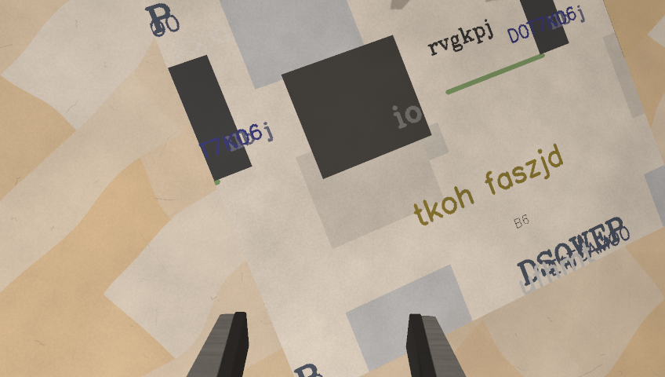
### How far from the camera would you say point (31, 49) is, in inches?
Approximately 7.5 in.

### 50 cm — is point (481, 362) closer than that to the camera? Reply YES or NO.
YES.

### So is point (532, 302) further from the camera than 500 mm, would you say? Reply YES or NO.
NO.

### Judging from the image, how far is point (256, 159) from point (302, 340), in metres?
Approximately 0.081 m.

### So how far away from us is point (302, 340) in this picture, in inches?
Approximately 8.1 in.

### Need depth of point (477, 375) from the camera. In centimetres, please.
Approximately 22.0 cm.

